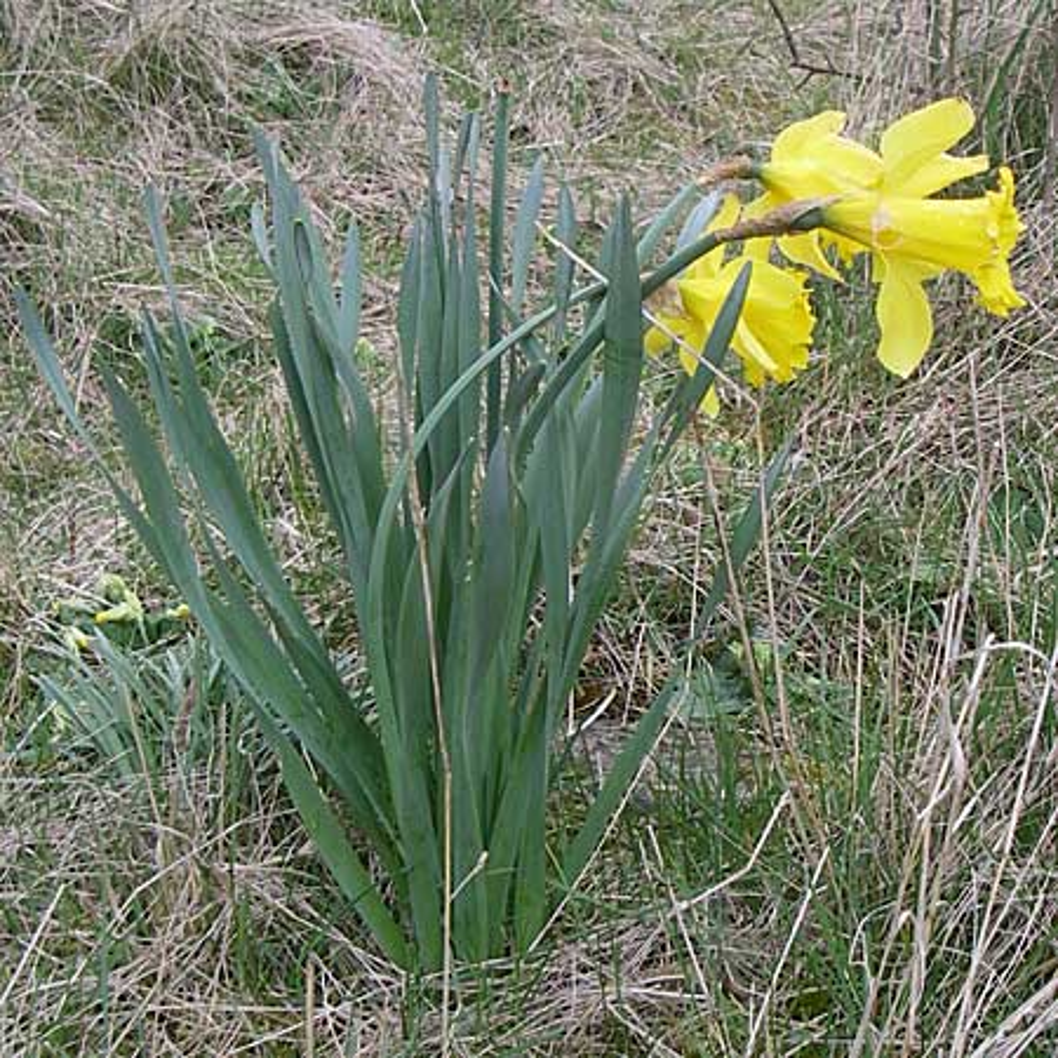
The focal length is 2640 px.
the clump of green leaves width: 275 mm
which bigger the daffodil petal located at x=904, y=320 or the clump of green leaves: The clump of green leaves
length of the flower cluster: 161 mm
